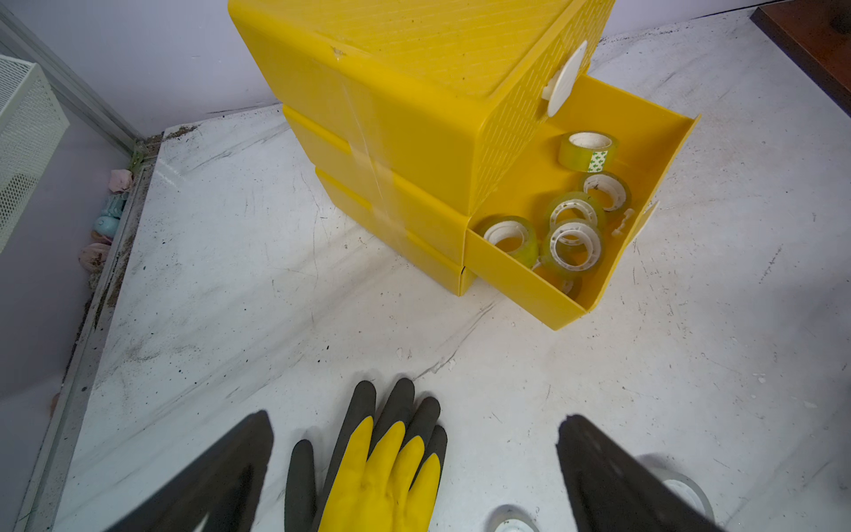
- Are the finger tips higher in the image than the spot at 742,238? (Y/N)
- N.
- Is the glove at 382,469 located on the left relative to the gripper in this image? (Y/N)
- Y.
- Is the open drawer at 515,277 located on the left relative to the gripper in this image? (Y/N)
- N.
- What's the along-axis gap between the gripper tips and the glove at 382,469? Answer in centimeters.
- 9.0 cm.
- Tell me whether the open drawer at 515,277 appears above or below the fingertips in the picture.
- Above.
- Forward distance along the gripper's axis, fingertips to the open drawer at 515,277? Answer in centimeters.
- 12.3 cm.
